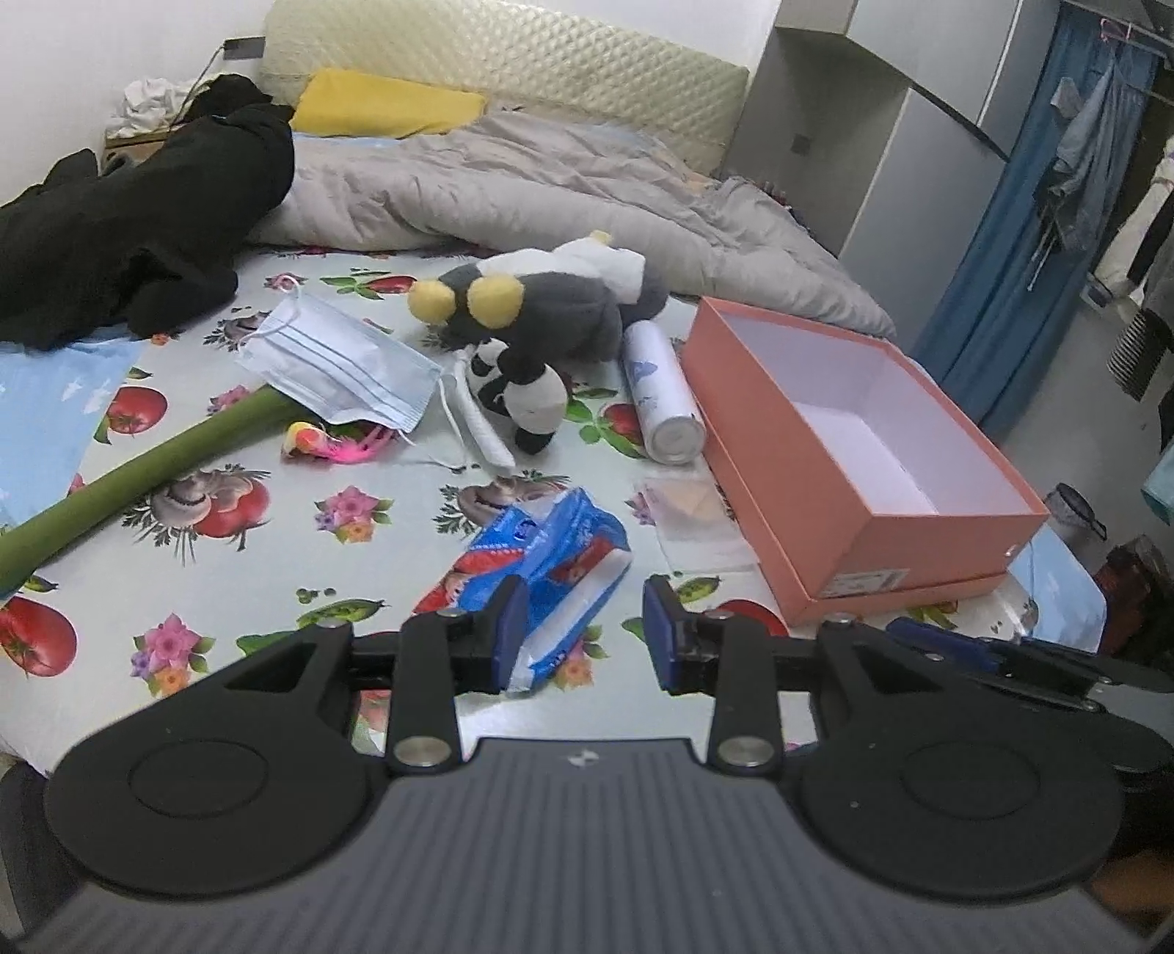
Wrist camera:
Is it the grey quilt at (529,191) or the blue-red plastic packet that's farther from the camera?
the grey quilt

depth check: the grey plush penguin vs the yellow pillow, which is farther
the yellow pillow

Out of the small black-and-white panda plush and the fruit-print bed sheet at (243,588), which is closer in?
the fruit-print bed sheet

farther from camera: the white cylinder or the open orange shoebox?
the white cylinder

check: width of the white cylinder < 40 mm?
nope

